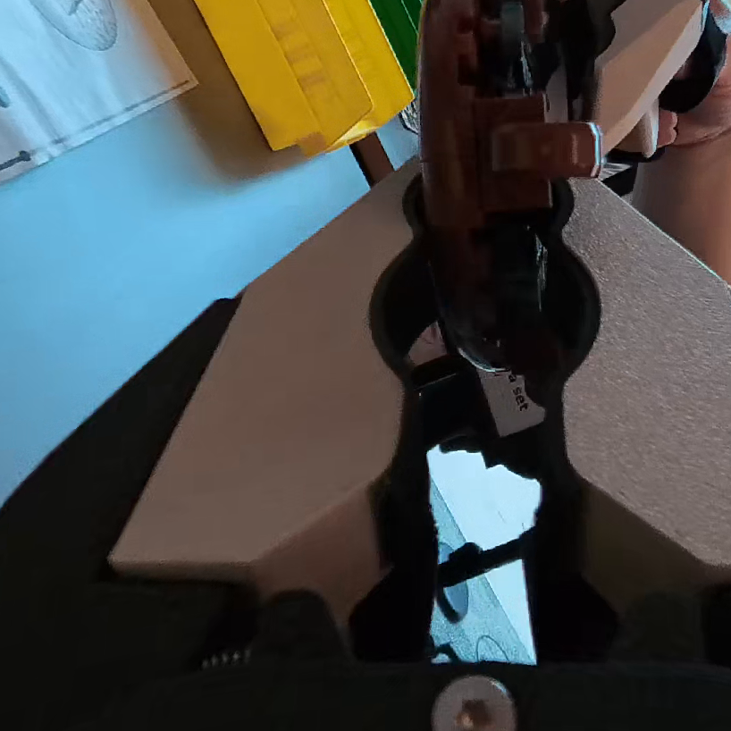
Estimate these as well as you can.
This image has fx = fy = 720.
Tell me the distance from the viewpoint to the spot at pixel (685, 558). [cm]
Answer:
6.5 centimeters.
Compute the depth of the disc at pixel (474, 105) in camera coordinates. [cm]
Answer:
10.6 centimeters.
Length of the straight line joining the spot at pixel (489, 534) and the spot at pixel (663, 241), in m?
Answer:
2.357 meters.
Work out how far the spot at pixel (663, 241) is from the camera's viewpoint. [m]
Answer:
0.098 meters.
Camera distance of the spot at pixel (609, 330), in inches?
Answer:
3.4 inches.
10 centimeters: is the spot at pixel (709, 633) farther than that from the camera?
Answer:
Nope.
